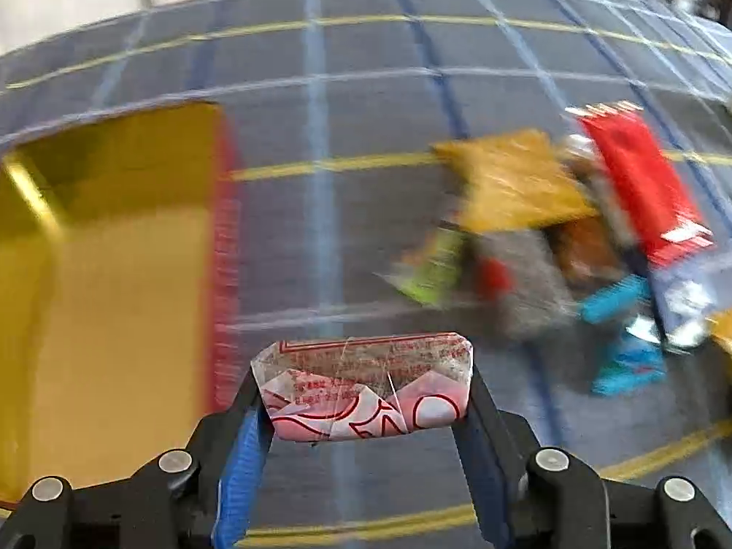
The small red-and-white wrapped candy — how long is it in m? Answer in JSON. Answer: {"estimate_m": 0.048}
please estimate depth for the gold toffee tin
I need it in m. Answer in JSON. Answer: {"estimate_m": 0.241}
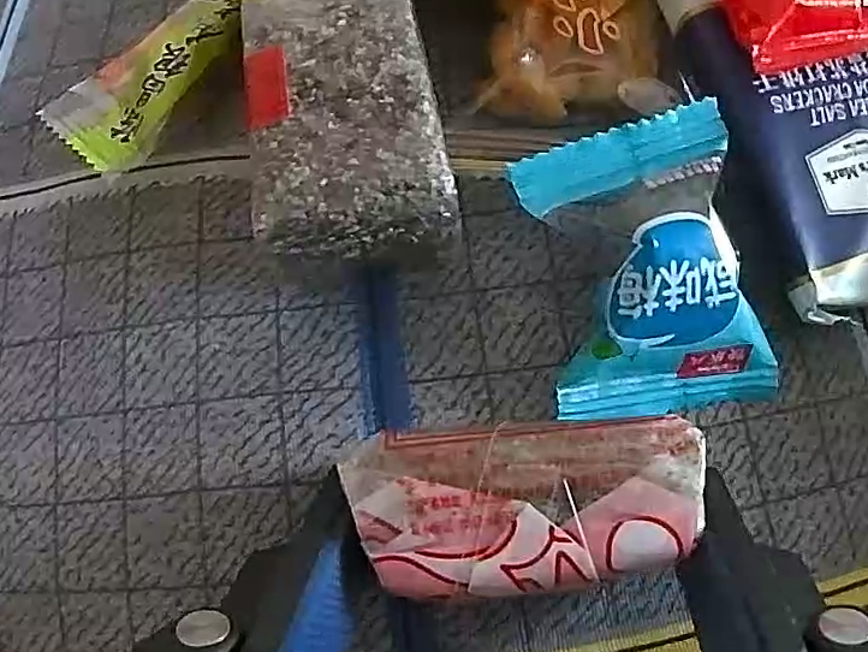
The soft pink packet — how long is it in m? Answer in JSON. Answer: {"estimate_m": 0.049}
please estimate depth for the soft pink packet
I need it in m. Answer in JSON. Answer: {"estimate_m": 0.098}
